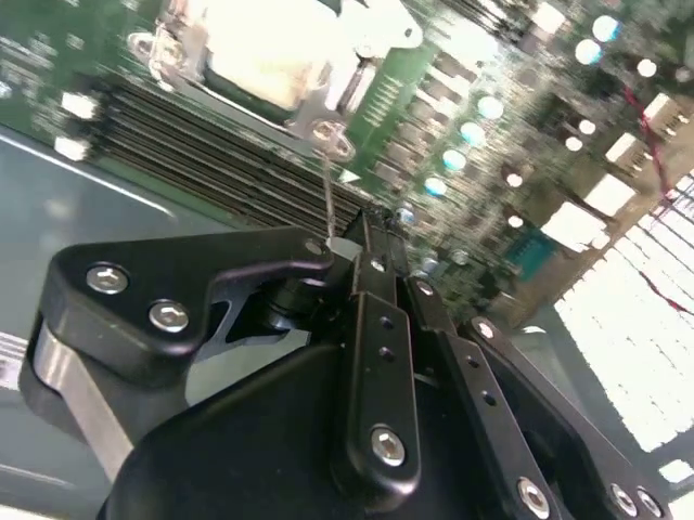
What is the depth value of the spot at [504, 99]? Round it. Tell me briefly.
The distance from the camera to the spot at [504, 99] is 18 centimetres.
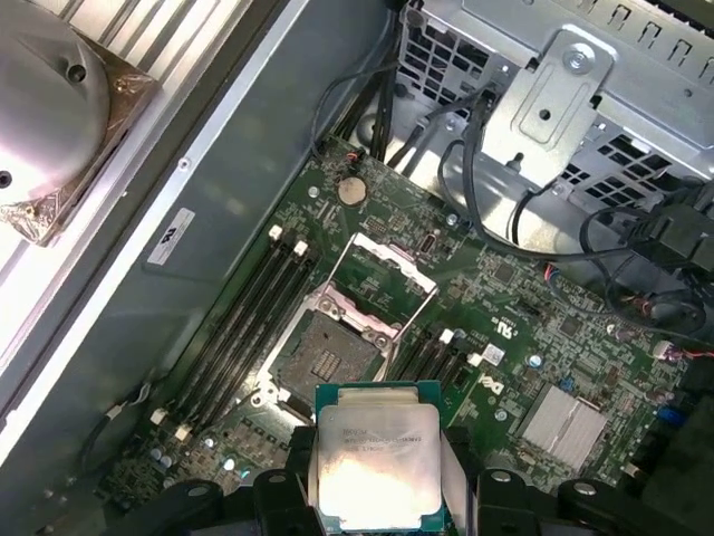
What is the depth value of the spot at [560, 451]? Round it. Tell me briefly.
The distance from the camera to the spot at [560, 451] is 29 centimetres.
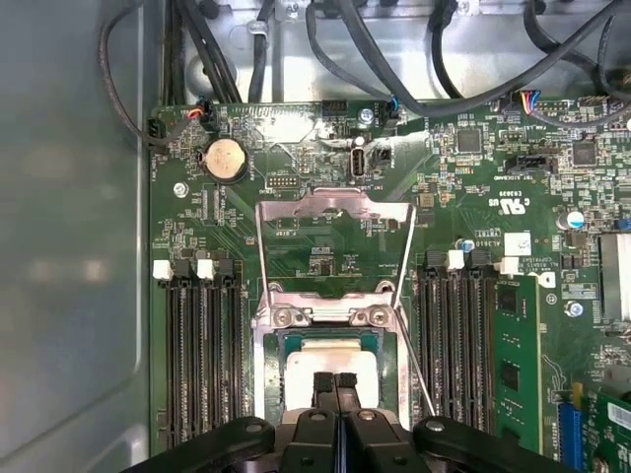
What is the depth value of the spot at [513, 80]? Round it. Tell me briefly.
The distance from the camera to the spot at [513, 80] is 19 centimetres.
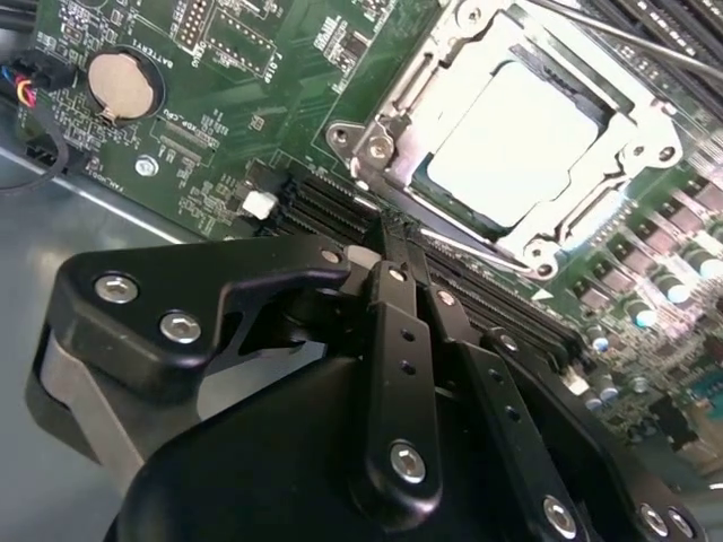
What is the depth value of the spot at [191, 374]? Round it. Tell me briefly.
The distance from the camera to the spot at [191, 374] is 7 centimetres.
